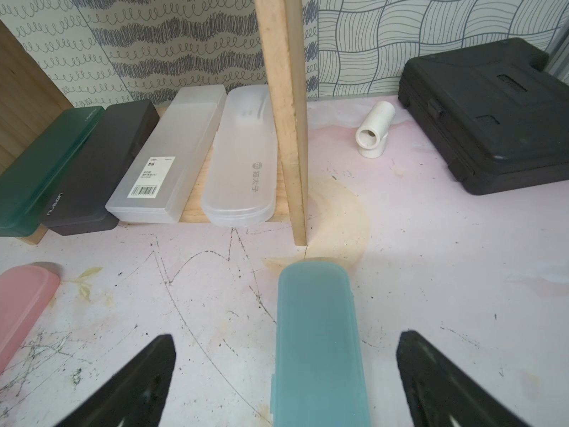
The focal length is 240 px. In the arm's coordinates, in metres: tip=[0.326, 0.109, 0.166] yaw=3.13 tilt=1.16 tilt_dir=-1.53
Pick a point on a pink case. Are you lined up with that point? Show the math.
Pink case: at (34, 285)
Where the gripper would land, going straight down: (303, 386)
Error right in the image ~ -0.317 m
Error up in the image ~ 0.091 m
Image right, in the arm's axes = (cos(yaw), sin(yaw)) = (cos(3.13), sin(3.13)) = (-1.000, 0.012)
Image up, in the arm's axes = (-sin(yaw), cos(yaw)) = (-0.012, -1.000)
Move = error right * image right + error up * image up = -0.317 * (-1.000, 0.012) + 0.091 * (-0.012, -1.000) = (0.316, -0.095) m
Target = tip + move = (0.326, 0.109) + (0.316, -0.095) = (0.642, 0.014) m
Distance to move = sqrt(0.316**2 + (-0.095)**2) = 0.330 m
Lined up (within 0.02 m)? 0.330 >= 0.02, so no
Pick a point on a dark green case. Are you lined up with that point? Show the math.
Dark green case: at (6, 211)
Where the gripper would land, going straight down: (303, 386)
Error right in the image ~ -0.309 m
Error up in the image ~ 0.135 m
Image right, in the arm's axes = (cos(yaw), sin(yaw)) = (cos(3.13), sin(3.13)) = (-1.000, 0.012)
Image up, in the arm's axes = (-sin(yaw), cos(yaw)) = (-0.012, -1.000)
Move = error right * image right + error up * image up = -0.309 * (-1.000, 0.012) + 0.135 * (-0.012, -1.000) = (0.307, -0.139) m
Target = tip + move = (0.326, 0.109) + (0.307, -0.139) = (0.633, -0.030) m
Distance to move = sqrt(0.307**2 + (-0.139)**2) = 0.337 m
Lined up (within 0.02 m)? 0.337 >= 0.02, so no
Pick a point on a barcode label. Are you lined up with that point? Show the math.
Barcode label: at (150, 180)
Where the gripper would land, going straight down: (303, 386)
Error right in the image ~ -0.151 m
Error up in the image ~ 0.159 m
Image right, in the arm's axes = (cos(yaw), sin(yaw)) = (cos(3.13), sin(3.13)) = (-1.000, 0.012)
Image up, in the arm's axes = (-sin(yaw), cos(yaw)) = (-0.012, -1.000)
Move = error right * image right + error up * image up = -0.151 * (-1.000, 0.012) + 0.159 * (-0.012, -1.000) = (0.149, -0.161) m
Target = tip + move = (0.326, 0.109) + (0.149, -0.161) = (0.475, -0.052) m
Distance to move = sqrt(0.149**2 + (-0.161)**2) = 0.219 m
Lined up (within 0.02 m)? 0.219 >= 0.02, so no
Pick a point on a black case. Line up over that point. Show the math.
Black case: at (515, 131)
Where the gripper would land, going straight down: (303, 386)
Error right in the image ~ 0.250 m
Error up in the image ~ 0.215 m
Image right, in the arm's axes = (cos(yaw), sin(yaw)) = (cos(3.13), sin(3.13)) = (-1.000, 0.012)
Image up, in the arm's axes = (-sin(yaw), cos(yaw)) = (-0.012, -1.000)
Move = error right * image right + error up * image up = 0.250 * (-1.000, 0.012) + 0.215 * (-0.012, -1.000) = (-0.253, -0.212) m
Target = tip + move = (0.326, 0.109) + (-0.253, -0.212) = (0.073, -0.103) m
Distance to move = sqrt((-0.253)**2 + (-0.212)**2) = 0.330 m
Already lined up (within 0.02 m)? 0.330 >= 0.02, so no
